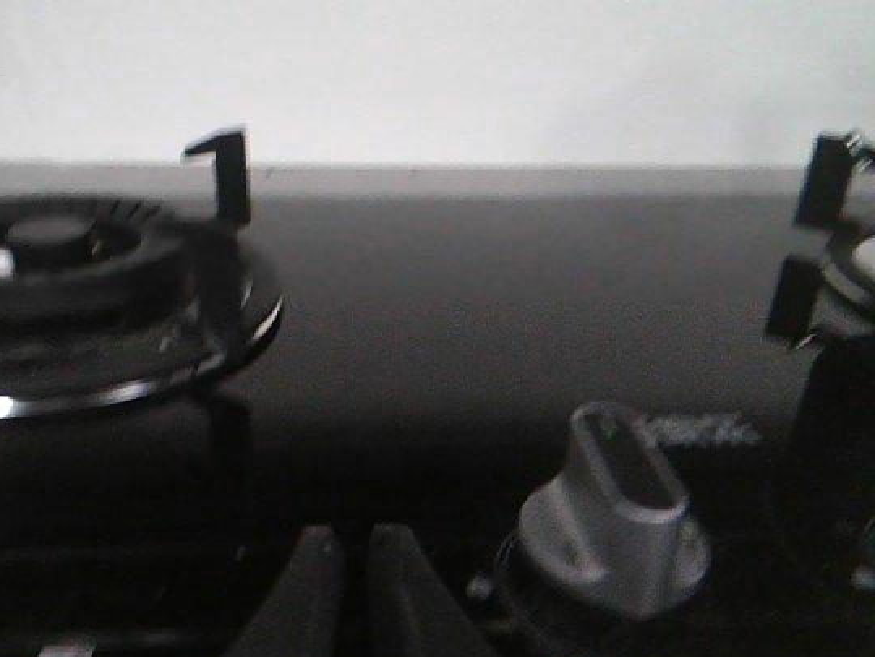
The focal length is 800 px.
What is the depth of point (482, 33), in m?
0.567
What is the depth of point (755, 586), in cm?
20.7
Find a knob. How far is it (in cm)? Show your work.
Location: (610, 534)
Opposite edges: (581, 600), (662, 452)
Size in pixels = sqrt((662 - 581)^2 + (600 - 452)^2) = 169 px
Actual size: about 3.9 cm
Distance = focal length * actual size / size in pixels = 800 * 3.9 / 169 = 18.5 cm
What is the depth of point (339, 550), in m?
0.125
